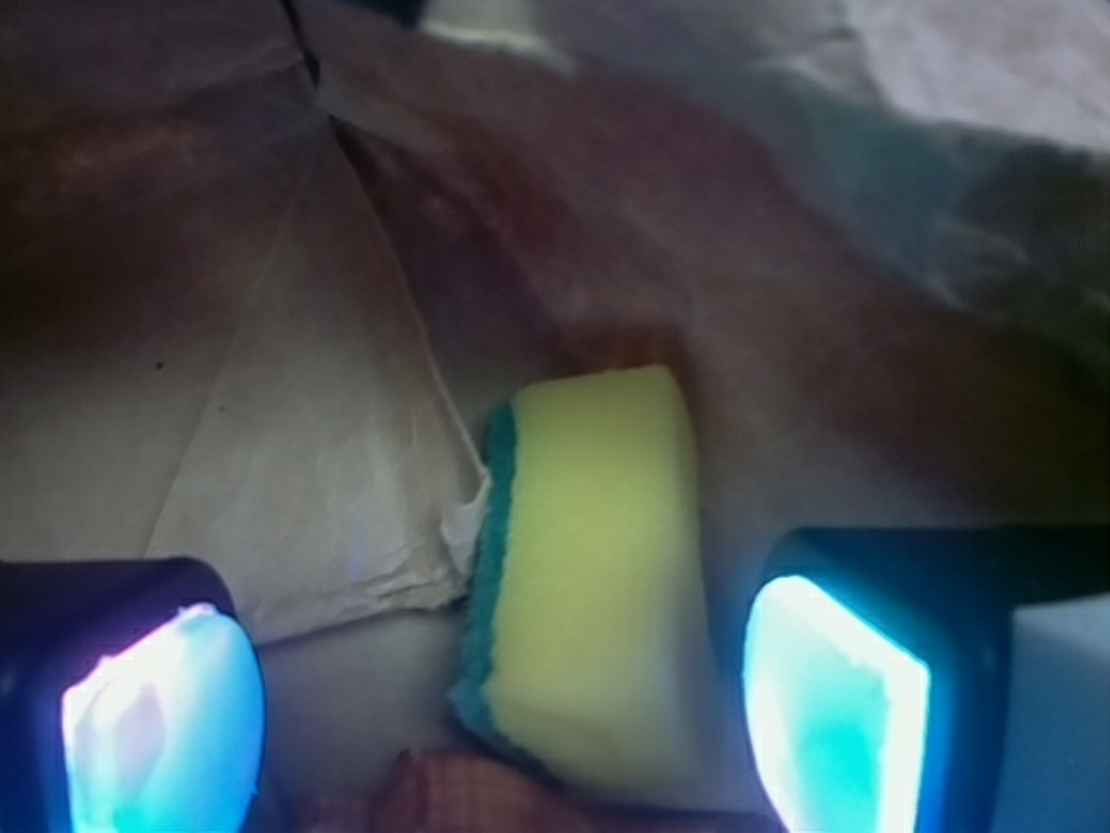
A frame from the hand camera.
width of the green sponge in scene	0.031 m
the green sponge size along longest axis	0.058 m
